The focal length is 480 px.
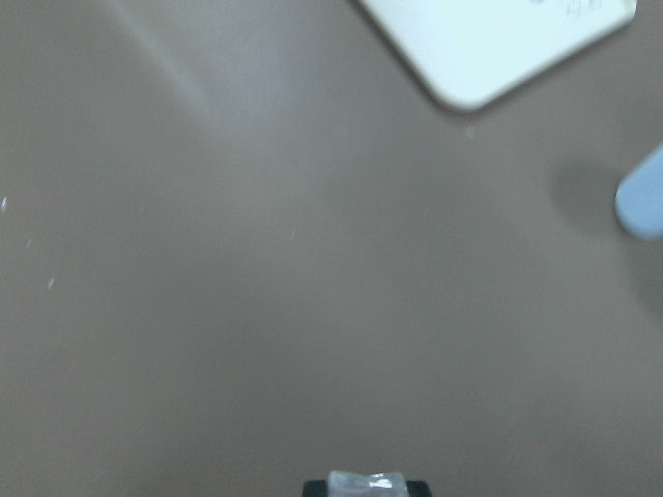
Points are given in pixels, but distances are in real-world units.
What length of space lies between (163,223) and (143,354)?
0.10m

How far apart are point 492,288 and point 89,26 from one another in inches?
16.07

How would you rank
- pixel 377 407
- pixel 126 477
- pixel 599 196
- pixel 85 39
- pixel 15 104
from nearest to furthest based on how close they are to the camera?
pixel 126 477 → pixel 377 407 → pixel 15 104 → pixel 85 39 → pixel 599 196

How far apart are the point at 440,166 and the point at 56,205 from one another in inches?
12.29

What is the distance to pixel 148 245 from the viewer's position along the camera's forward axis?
1.179 ft

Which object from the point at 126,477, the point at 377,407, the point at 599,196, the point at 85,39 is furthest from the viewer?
the point at 599,196

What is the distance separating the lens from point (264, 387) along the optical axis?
0.34 meters

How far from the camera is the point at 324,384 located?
349 mm

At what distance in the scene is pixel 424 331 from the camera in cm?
37.5

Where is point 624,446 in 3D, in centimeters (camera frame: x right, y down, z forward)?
(22.7, 15.2, 37.3)

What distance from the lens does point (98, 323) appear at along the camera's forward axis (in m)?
0.34

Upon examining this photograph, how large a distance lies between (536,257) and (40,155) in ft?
1.34

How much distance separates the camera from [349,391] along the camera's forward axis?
350 mm

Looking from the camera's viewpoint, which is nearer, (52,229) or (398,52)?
(52,229)

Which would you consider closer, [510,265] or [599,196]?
[510,265]

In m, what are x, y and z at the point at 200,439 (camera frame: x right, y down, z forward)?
(-0.088, 0.126, 0.323)

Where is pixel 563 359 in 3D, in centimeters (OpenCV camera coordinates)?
(18.6, 8.8, 38.8)

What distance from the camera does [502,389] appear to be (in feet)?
1.22

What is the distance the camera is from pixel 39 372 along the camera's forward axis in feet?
1.04

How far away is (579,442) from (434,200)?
0.22 meters

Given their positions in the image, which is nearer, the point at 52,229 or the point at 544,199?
the point at 52,229

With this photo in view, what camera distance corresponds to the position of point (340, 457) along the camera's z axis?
33.4 cm

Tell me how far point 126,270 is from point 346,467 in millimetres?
210
